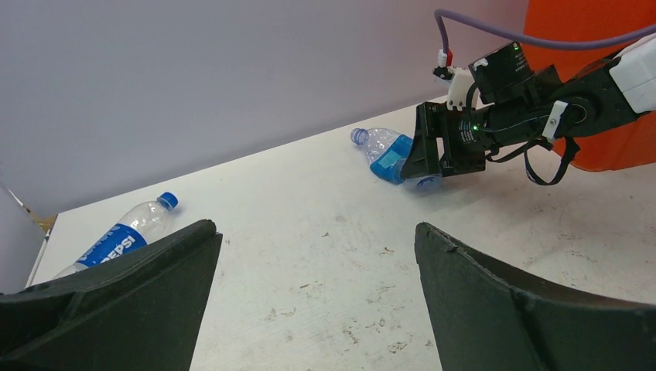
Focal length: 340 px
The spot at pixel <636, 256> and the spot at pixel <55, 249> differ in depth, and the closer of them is the spot at pixel <636, 256>.
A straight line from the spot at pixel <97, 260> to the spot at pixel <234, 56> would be 15.5in long.
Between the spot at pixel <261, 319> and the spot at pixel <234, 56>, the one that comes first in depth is the spot at pixel <261, 319>.
